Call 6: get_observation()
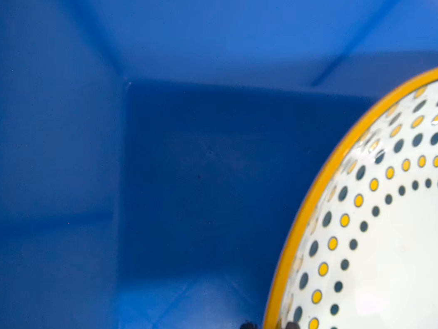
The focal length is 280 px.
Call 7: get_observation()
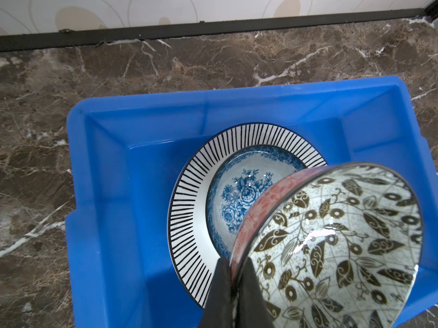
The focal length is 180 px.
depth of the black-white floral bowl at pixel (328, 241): 13.4 centimetres.
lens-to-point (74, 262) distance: 13.5 centimetres.
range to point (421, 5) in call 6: 8.4 centimetres.
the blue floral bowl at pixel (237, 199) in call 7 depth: 21.5 centimetres.
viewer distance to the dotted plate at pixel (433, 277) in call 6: 12.5 centimetres.
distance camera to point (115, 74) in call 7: 25.5 centimetres.
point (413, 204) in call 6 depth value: 12.2 centimetres.
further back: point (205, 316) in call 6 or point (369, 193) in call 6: Point (205, 316) in call 6.
